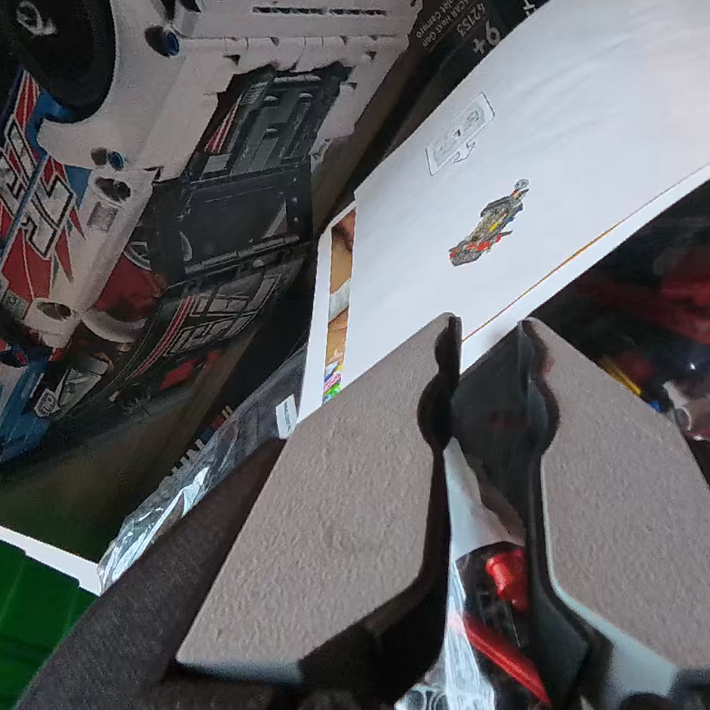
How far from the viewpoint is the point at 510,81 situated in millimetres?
251

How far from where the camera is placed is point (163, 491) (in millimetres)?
337

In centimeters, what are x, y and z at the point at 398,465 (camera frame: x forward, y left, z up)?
(8.9, -0.8, -1.7)

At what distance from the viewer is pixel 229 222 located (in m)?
0.340

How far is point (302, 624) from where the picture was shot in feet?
0.228

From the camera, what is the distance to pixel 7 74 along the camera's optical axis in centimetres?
29.5

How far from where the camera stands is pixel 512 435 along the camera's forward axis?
0.578 feet

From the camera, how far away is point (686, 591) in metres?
0.063

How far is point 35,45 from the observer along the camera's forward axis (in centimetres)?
29.5

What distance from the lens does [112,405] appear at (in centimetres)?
34.2

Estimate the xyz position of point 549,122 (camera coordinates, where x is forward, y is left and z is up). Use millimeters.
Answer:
(202, -69, 79)

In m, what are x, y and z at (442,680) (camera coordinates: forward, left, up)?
(0.145, -0.023, -0.081)
